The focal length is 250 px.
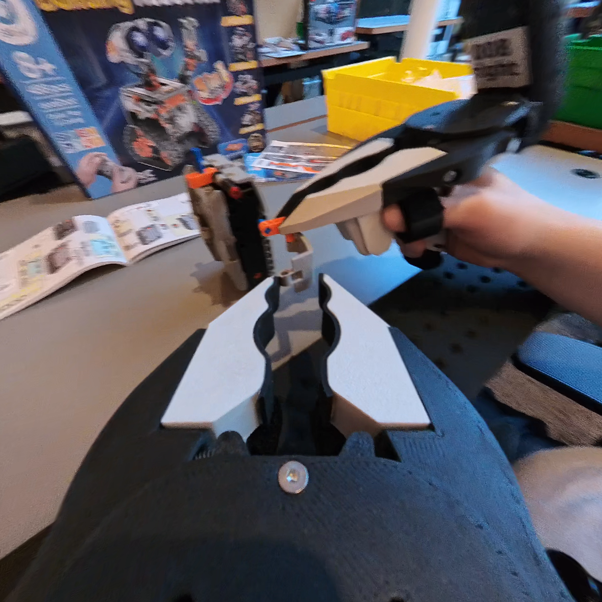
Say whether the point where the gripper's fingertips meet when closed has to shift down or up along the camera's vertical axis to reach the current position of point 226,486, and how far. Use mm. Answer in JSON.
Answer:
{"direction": "down", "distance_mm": 50}

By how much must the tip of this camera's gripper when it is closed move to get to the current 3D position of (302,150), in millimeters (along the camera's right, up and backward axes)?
(3, 280, -344)

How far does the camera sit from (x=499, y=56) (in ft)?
0.474

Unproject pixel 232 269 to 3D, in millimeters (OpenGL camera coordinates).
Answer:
(-62, 28, -226)

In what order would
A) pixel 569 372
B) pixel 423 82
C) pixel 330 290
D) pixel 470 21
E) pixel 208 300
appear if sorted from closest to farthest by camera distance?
1. pixel 330 290
2. pixel 470 21
3. pixel 208 300
4. pixel 569 372
5. pixel 423 82

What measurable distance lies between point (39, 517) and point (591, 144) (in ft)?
2.826

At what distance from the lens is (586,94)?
1.447ft

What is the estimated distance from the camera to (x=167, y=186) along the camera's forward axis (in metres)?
0.420

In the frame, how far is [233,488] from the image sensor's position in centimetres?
4.9

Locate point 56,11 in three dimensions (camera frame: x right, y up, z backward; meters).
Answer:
(-0.262, 0.310, -0.271)

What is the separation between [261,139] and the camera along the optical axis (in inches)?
19.11

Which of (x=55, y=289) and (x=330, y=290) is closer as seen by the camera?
(x=330, y=290)

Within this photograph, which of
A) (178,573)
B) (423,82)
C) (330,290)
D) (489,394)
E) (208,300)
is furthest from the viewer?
(423,82)

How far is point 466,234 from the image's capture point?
175 millimetres

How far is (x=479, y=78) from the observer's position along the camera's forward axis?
164mm

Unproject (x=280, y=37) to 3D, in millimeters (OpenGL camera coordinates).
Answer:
(-132, 1728, -1654)

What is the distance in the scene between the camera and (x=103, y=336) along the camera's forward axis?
230 millimetres

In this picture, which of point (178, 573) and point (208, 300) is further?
point (208, 300)

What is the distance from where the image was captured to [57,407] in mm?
190

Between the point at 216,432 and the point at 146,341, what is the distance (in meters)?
0.201

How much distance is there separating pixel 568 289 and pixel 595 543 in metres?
0.151

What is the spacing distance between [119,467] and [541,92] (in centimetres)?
25.6

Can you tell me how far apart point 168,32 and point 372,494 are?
0.508 m

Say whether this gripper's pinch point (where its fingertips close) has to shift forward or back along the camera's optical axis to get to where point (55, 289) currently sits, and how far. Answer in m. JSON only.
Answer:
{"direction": "forward", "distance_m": 0.118}

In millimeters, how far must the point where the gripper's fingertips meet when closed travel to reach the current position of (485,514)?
123

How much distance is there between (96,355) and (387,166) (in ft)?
0.884
